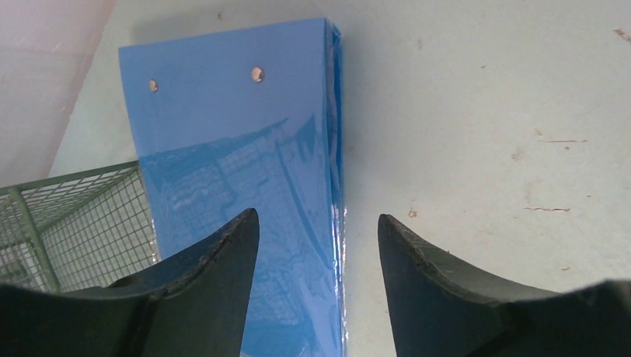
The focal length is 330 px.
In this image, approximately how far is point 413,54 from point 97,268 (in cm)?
38.0

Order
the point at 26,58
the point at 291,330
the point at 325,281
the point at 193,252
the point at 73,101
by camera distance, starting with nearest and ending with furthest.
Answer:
1. the point at 193,252
2. the point at 325,281
3. the point at 291,330
4. the point at 26,58
5. the point at 73,101

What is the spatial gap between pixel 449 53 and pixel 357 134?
0.184ft

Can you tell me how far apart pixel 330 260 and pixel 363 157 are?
0.062 metres

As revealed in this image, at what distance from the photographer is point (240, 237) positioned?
11.7cm

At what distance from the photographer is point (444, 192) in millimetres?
155

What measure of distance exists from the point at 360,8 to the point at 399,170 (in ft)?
0.258

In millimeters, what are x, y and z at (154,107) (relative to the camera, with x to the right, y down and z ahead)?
(-106, -47, 221)

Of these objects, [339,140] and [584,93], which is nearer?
[584,93]

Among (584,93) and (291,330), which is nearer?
(584,93)

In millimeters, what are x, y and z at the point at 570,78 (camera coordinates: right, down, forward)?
(95, -37, 122)

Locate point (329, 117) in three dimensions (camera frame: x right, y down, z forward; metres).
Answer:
(0.007, -0.030, 0.164)

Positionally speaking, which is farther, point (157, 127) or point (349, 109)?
point (157, 127)

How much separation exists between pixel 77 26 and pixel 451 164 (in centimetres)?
28.7

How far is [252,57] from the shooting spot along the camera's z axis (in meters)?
0.172

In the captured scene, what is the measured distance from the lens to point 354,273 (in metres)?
0.192

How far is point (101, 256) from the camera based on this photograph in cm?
34.6

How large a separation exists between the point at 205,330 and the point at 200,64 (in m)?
0.155

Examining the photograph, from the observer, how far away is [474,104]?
14.0 cm

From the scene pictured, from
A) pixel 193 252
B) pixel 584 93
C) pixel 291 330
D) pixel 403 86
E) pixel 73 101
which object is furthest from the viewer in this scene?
pixel 73 101

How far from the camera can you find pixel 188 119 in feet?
0.684

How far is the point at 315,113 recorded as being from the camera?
163 mm

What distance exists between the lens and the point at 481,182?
146 millimetres
